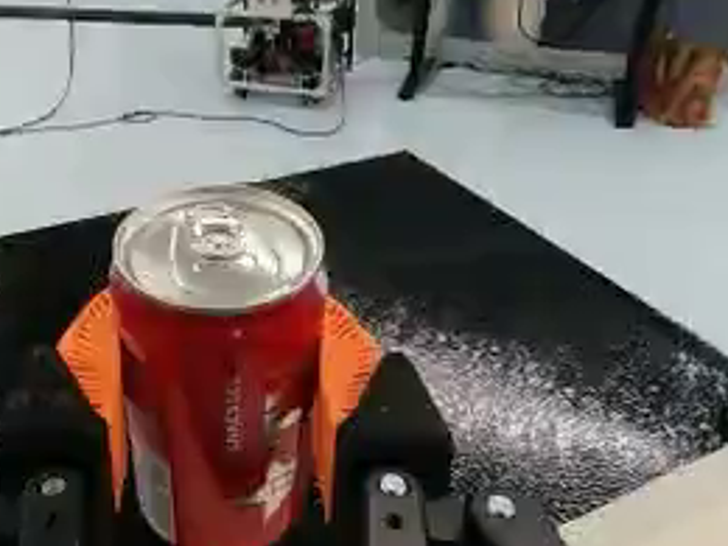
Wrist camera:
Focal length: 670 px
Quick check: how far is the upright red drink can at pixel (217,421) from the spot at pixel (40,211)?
approximately 207 cm

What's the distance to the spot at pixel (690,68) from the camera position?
approximately 299 cm

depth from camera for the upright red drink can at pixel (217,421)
approximately 18 cm

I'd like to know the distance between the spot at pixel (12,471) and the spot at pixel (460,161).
approximately 255 cm

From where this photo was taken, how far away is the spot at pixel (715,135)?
approximately 301 cm

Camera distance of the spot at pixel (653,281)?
approximately 204 cm

